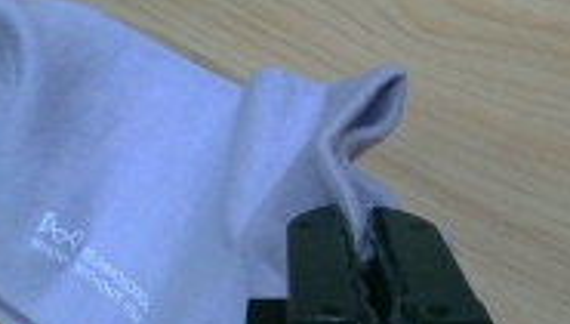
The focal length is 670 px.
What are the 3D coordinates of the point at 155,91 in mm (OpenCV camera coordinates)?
(-35, -19, 186)

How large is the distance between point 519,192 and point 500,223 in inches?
0.44

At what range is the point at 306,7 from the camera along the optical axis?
0.236m

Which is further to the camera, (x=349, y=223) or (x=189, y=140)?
(x=189, y=140)

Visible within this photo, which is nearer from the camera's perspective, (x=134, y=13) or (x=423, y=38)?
(x=423, y=38)

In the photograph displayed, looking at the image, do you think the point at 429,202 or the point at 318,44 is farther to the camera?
the point at 318,44

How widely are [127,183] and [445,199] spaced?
87 millimetres

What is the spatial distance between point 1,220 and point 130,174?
35mm

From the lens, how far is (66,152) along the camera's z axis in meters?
0.179

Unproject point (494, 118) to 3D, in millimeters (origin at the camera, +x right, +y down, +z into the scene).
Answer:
(62, -13, 199)

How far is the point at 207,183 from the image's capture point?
6.70 inches

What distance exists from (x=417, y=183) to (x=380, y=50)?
2.03 inches

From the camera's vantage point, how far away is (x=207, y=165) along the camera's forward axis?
173 mm

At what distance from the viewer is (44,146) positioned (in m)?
0.178

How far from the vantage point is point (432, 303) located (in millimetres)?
77

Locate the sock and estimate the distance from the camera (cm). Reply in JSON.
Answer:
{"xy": [109, 236], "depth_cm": 17.4}

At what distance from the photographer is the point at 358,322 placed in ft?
0.253

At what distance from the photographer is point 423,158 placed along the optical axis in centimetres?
19.5
